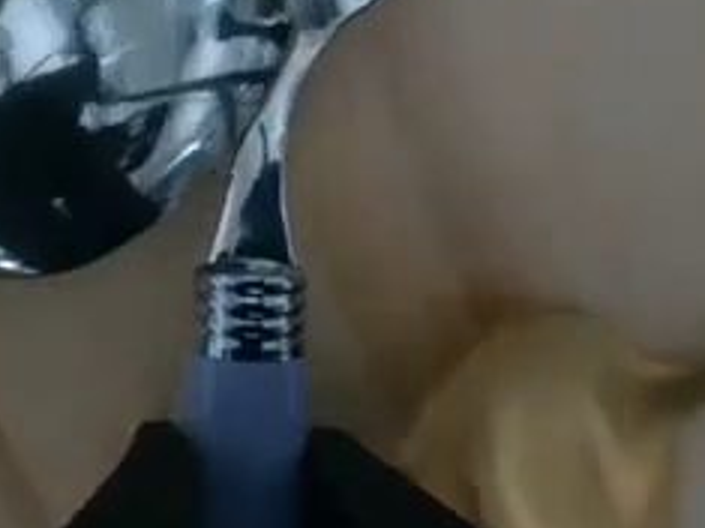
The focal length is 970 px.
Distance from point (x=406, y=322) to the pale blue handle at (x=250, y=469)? Around 3 centimetres, point to point.
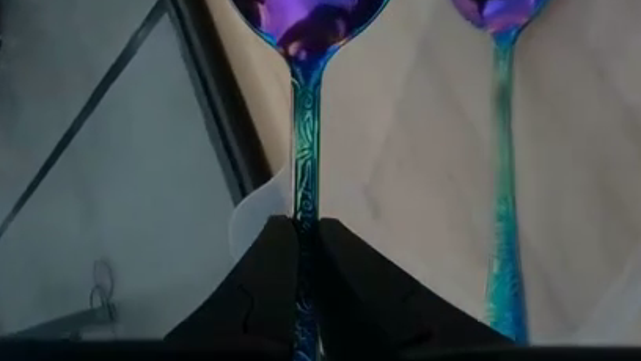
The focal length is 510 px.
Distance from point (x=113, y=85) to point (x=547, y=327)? Around 228 centimetres, point to point.
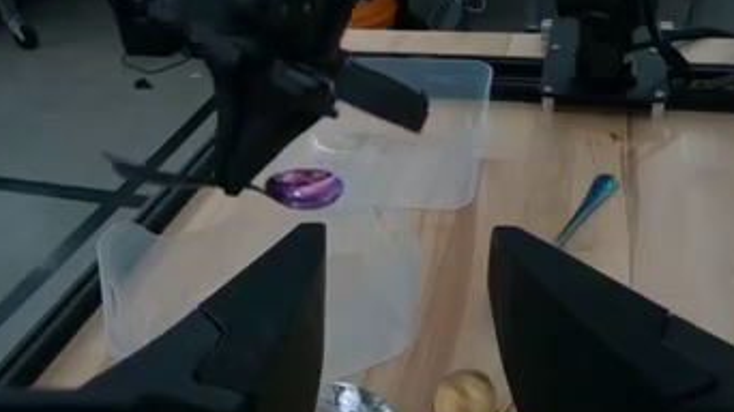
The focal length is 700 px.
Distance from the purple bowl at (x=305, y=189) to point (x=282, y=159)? Around 23 centimetres, point to point.
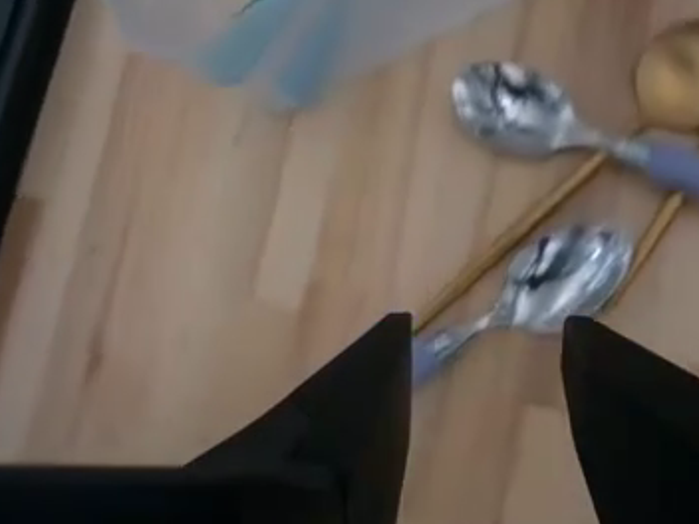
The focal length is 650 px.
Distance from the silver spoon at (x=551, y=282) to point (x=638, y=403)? Around 17 centimetres, point to point.
